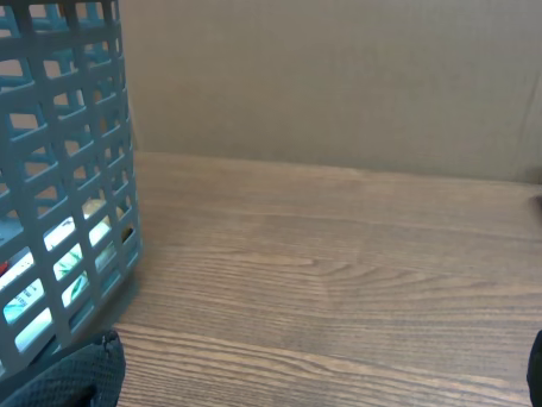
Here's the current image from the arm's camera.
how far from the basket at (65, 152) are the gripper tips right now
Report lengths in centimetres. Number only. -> 21.1
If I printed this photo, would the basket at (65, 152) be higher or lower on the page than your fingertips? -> higher
